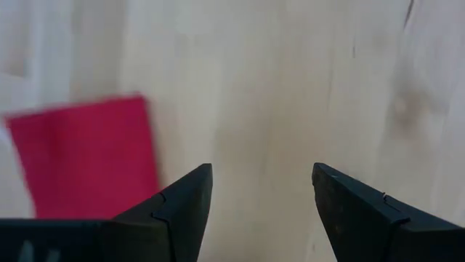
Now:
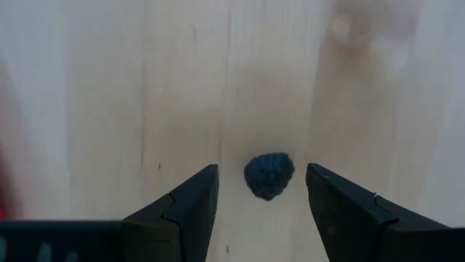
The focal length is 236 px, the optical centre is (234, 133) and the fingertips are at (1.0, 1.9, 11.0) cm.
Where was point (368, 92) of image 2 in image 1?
[416, 149]
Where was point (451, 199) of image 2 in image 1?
out of view
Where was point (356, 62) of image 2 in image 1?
[409, 129]
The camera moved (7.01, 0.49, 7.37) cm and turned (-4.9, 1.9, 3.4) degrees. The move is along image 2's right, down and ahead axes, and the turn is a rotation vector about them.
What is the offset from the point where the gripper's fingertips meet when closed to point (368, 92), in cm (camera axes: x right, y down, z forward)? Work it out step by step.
Same point in image 1: (416, 149)
Lens distortion: small
With the camera's turn undone = (416, 149) rotated by (4.9, -1.9, -3.4) degrees = (404, 118)
Shift in x = 404 - 368 = 36 px
Pixels from centre = 404 - 234 = 170 px
Depth = (focal length * move right - pixels from centre * move ahead) / shift = (236 * 7.01 - 170 * 7.37) / 36 = (1654.36 - 1252.9) / 36 = 401.46 / 36 = 11.2 cm
Right of the camera = (x - centre x) * depth / focal length = (368 - 234) * 11.2 / 236 = 6.4 cm
Down from the camera = (y - centre y) * depth / focal length = (92 - 133) * 11.2 / 236 = -1.9 cm
Offset = (right, down, depth) - fingertips = (6.4, -1.9, 11.2) - (1.0, 1.9, 11.0) = (5.4, -3.8, 0.2) cm
Would closing now pinch that exact spot? no
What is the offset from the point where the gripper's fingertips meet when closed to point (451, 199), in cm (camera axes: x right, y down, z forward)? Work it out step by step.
Same point in image 1: out of view, so can't triangulate
Depth by eye ~ 11.1 cm
Right of the camera = (x - centre x) * depth / focal length = (451 - 234) * 11.1 / 236 = 10.2 cm
Down from the camera = (y - centre y) * depth / focal length = (199 - 133) * 11.1 / 236 = 3.1 cm
Offset = (right, down, depth) - fingertips = (10.2, 3.1, 11.1) - (1.0, 1.9, 11.0) = (9.2, 1.2, 0.1) cm
Would closing now pinch that exact spot? no
